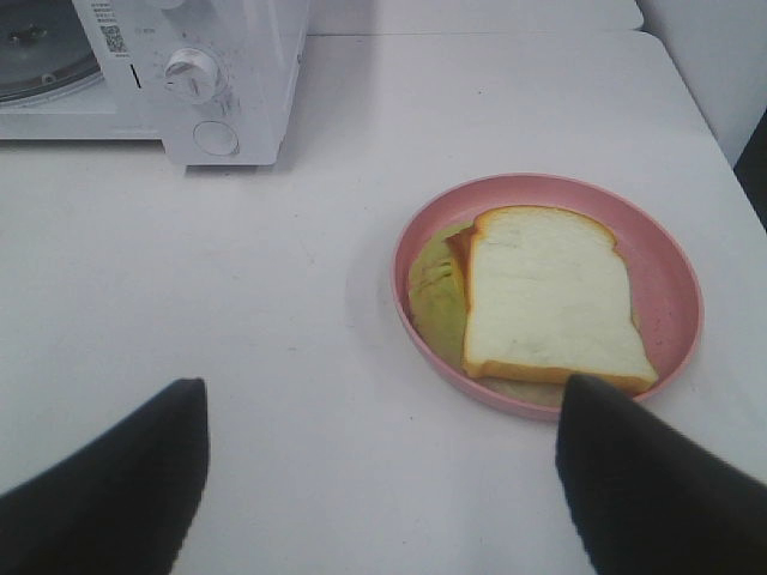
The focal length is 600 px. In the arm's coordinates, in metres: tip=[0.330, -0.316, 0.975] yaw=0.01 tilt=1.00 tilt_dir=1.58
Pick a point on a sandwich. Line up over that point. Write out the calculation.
Sandwich: at (545, 294)
Where the gripper would land: below the image
Offset right in the image ≈ 0.108 m
Offset up in the image ≈ 0.162 m
Image right, in the arm's axes = (cos(yaw), sin(yaw)) = (cos(0.01), sin(0.01)) = (1.000, 0.010)
Image up, in the arm's axes = (-sin(yaw), cos(yaw)) = (-0.010, 1.000)
Move = offset right · image right + offset up · image up = 0.108 · (1.000, 0.010) + 0.162 · (-0.010, 1.000) = (0.106, 0.163) m
Goal = tip + move = (0.330, -0.316) + (0.106, 0.163) = (0.436, -0.153) m
Distance to move = √(0.106² + 0.163²) = 0.194 m
Lined up before moving (within 0.02 m)? 0.194 ≥ 0.02, so no
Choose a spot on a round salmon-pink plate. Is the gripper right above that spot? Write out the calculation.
Round salmon-pink plate: at (671, 256)
Where the gripper would land: below the image
Offset right in the image ≈ 0.212 m
Offset up in the image ≈ 0.211 m
Image right, in the arm's axes = (cos(yaw), sin(yaw)) = (cos(0.01), sin(0.01)) = (1.000, 0.010)
Image up, in the arm's axes = (-sin(yaw), cos(yaw)) = (-0.010, 1.000)
Move = offset right · image right + offset up · image up = 0.212 · (1.000, 0.010) + 0.211 · (-0.010, 1.000) = (0.210, 0.213) m
Goal = tip + move = (0.330, -0.316) + (0.210, 0.213) = (0.540, -0.103) m
Distance to move = √(0.210² + 0.213²) = 0.299 m
Lined up (within 0.02 m)? 0.299 ≥ 0.02, so no
